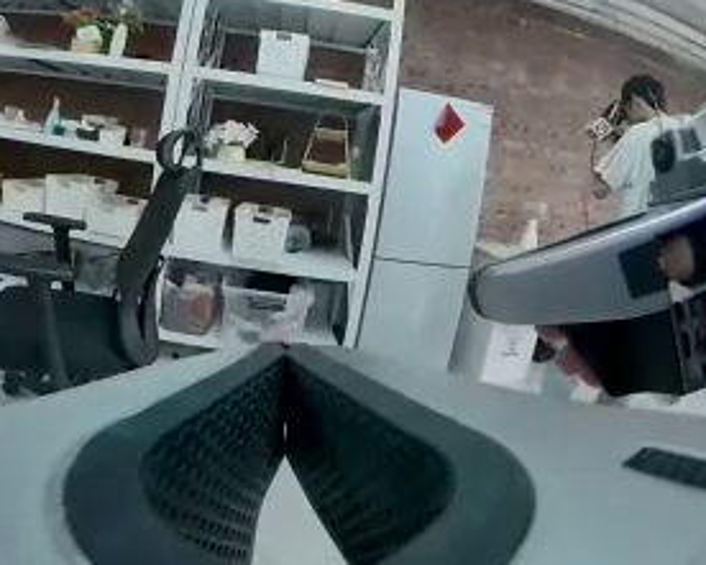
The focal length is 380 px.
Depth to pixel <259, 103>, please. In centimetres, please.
Approx. 207.8 centimetres.
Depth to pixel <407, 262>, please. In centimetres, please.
Approx. 199.3 centimetres.
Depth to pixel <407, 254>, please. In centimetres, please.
Approx. 198.2 centimetres.
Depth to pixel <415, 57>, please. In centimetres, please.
Approx. 226.7 centimetres.
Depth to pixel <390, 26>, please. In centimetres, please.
Approx. 157.5 centimetres.
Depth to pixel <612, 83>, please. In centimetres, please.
Approx. 265.5 centimetres.
